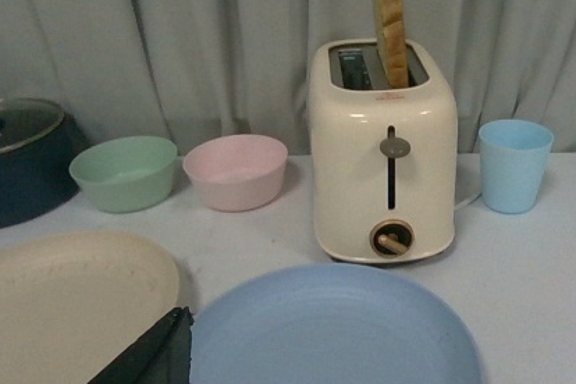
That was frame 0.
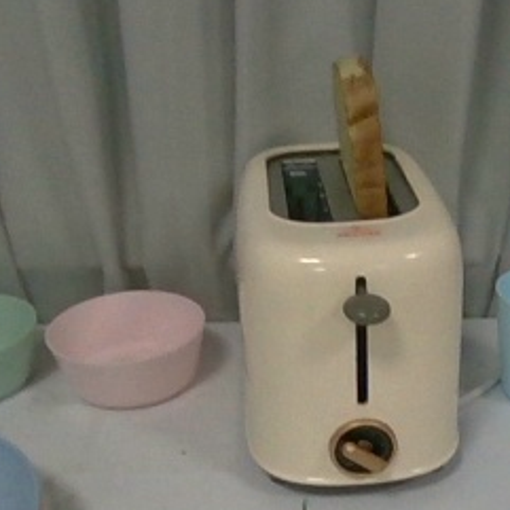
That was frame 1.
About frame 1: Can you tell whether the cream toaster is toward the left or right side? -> right
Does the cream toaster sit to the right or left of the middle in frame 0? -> right
